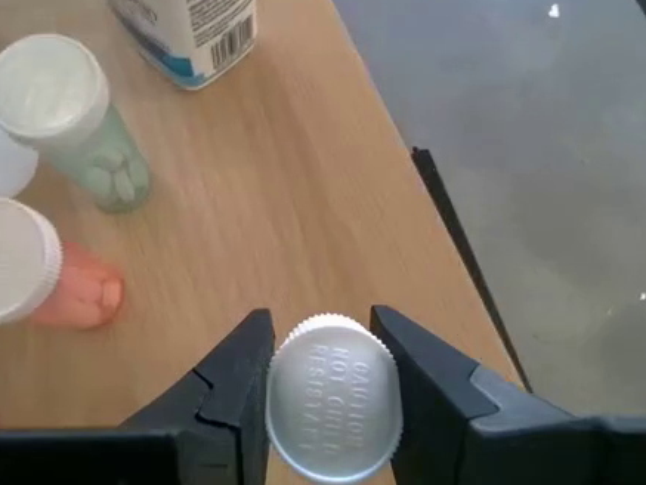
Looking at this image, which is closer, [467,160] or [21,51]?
[21,51]

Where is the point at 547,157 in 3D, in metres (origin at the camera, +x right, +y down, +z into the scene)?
(0.602, -0.229, 1.351)

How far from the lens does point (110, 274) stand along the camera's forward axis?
150 millimetres

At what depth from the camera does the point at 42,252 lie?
94mm

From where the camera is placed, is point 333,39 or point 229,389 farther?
point 333,39

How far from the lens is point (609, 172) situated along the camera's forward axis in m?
1.361

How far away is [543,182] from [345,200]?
51.24 inches

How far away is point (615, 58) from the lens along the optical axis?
4.780 feet

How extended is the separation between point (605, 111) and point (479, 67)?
14.53 inches

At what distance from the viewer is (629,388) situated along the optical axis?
48.21 inches

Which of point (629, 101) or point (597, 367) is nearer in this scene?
point (597, 367)

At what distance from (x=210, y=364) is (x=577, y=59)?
1647 millimetres

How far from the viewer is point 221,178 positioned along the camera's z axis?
0.551 feet

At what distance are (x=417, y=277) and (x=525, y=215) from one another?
48.76 inches

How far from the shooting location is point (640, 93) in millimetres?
1436

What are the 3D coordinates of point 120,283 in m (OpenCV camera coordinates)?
(-0.068, 0.014, 0.154)

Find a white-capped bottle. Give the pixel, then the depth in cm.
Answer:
(334, 398), 7.9 cm

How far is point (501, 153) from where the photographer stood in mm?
1337
